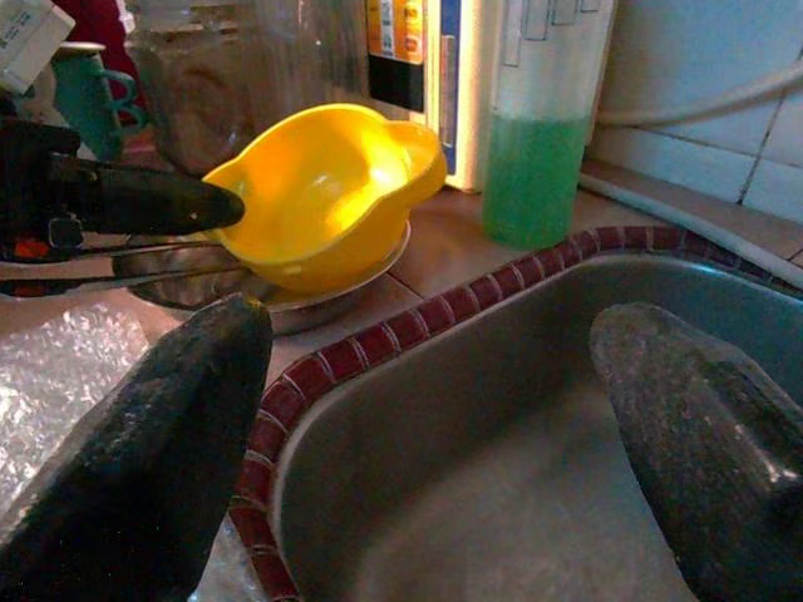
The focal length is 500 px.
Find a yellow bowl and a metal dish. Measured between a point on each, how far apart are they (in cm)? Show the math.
Yellow bowl: pixel (330, 182), depth ~ 30.4 cm
Metal dish: pixel (296, 312), depth ~ 25.0 cm
Gap in the image plane ~ 7.8 cm
Depth gap = 30.4 - 25.0 = 5.4 cm
Straight-line distance = sqrt(gap in the image plane**2 + depth gap**2) = sqrt(7.8**2 + 5.4**2) = 9.5 cm
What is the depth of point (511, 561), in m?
0.314
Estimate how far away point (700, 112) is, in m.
0.380
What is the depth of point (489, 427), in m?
0.349
